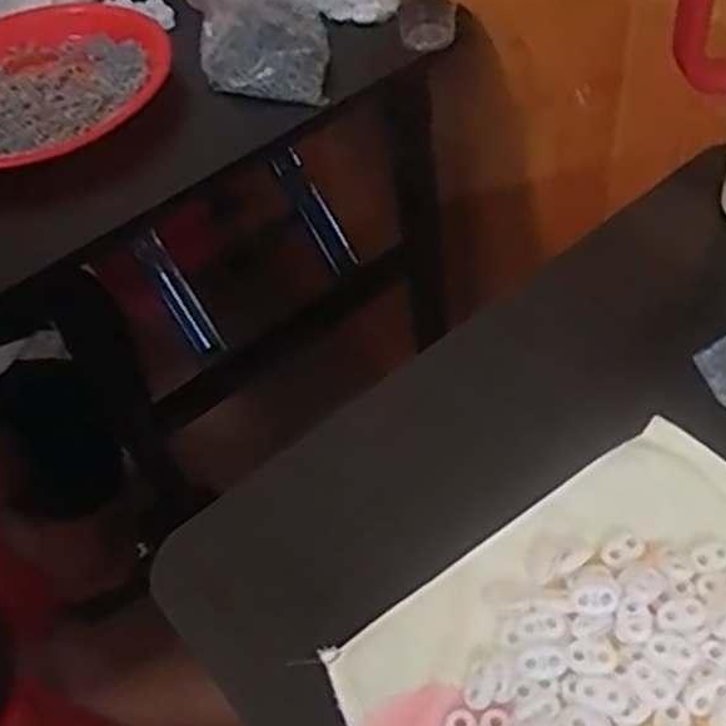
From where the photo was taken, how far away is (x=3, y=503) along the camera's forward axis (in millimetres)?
1211

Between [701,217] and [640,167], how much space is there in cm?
19.9

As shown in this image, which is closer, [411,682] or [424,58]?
[411,682]

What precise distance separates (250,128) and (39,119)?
187 millimetres

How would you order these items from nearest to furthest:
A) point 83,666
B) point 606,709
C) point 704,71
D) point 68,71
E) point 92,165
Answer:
1. point 606,709
2. point 704,71
3. point 92,165
4. point 68,71
5. point 83,666

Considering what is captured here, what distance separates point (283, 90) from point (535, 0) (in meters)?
0.25

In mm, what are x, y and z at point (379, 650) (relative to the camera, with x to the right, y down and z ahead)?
(8, 136, 413)

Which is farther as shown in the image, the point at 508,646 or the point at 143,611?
the point at 143,611

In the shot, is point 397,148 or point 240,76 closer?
point 240,76

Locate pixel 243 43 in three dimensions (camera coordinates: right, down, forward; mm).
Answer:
(-101, -273, 763)

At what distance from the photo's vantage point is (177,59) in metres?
0.78

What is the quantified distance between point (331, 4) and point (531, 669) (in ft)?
2.11

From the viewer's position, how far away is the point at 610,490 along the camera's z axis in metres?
0.45

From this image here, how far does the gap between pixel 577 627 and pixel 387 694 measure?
0.09 m

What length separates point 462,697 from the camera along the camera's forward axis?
0.39 meters

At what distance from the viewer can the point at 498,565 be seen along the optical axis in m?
0.43

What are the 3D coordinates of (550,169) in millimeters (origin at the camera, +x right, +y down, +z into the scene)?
(179, -184, 839)

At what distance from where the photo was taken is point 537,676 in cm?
38.6

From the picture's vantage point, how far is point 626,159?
0.77 meters

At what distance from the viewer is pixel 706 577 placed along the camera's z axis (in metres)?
0.41

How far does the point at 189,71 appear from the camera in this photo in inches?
30.44

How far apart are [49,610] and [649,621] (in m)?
1.13

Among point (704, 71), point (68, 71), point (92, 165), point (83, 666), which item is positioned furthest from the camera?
point (83, 666)
